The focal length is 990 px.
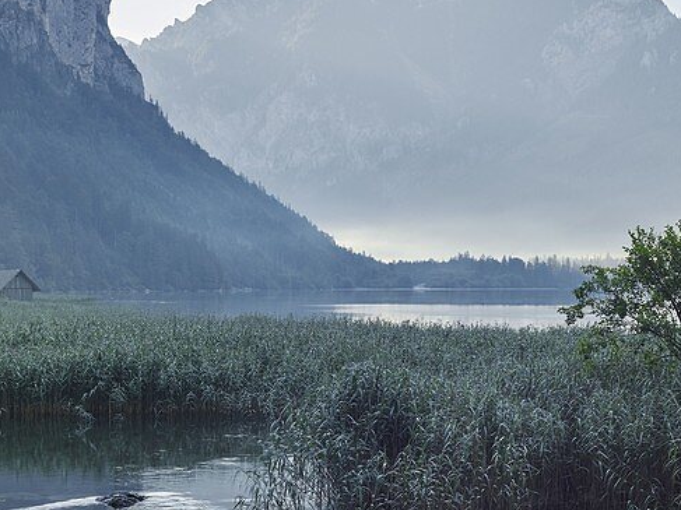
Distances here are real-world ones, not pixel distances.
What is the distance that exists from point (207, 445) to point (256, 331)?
1244 centimetres

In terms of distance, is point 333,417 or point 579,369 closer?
point 333,417

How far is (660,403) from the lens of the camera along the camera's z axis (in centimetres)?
1779

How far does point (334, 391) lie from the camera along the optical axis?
63.6ft

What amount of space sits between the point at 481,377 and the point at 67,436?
35.9 feet

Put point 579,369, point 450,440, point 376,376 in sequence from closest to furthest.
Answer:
point 450,440 < point 376,376 < point 579,369

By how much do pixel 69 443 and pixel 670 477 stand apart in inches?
604

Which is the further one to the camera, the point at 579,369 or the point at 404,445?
the point at 579,369

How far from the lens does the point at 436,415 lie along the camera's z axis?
1810 centimetres

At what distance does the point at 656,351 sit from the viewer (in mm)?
24196

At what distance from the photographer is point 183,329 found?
38448 millimetres

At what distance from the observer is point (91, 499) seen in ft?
63.0

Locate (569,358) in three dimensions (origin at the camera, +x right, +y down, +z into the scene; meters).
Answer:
(6.36, 2.88, 26.87)

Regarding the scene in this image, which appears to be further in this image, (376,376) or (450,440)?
(376,376)

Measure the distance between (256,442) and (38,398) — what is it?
23.5ft

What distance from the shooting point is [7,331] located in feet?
128

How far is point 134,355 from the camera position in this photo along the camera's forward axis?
3078 centimetres

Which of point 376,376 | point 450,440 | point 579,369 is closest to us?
point 450,440

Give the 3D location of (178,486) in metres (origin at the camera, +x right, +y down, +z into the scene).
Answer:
(-3.20, 4.68, 20.41)

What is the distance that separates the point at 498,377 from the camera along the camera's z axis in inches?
887

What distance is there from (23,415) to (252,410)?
6187mm

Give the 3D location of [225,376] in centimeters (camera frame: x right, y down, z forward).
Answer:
(-338, 370, 3059)

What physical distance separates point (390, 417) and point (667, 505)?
5.35 metres
